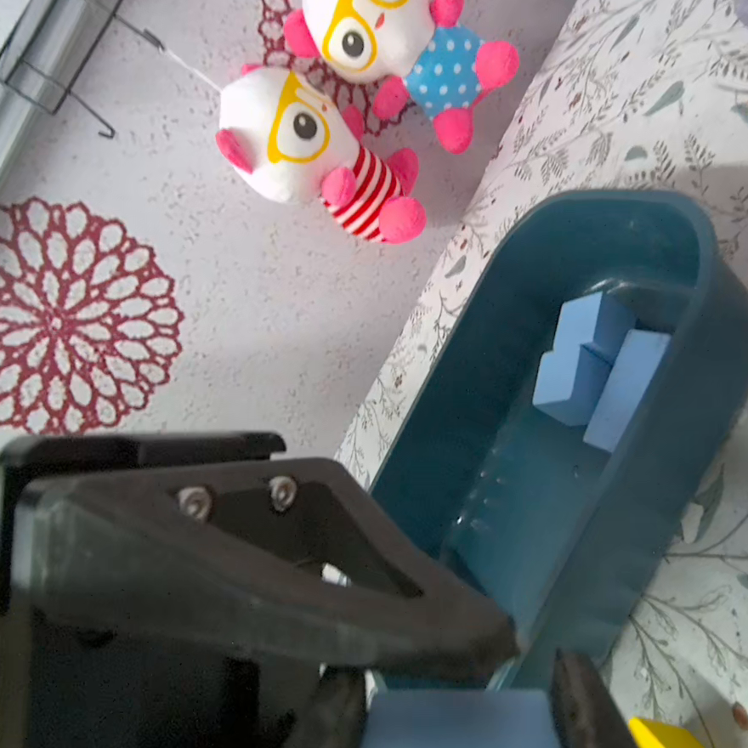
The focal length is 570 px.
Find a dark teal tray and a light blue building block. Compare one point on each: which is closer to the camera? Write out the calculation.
Dark teal tray: pixel (492, 482), depth ≈ 36.3 cm
Light blue building block: pixel (571, 379), depth ≈ 29.9 cm
Comparison: 29.9 < 36.3
Closer: light blue building block
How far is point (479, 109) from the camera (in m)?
0.599
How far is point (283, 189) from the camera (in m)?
0.489
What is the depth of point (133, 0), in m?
0.481
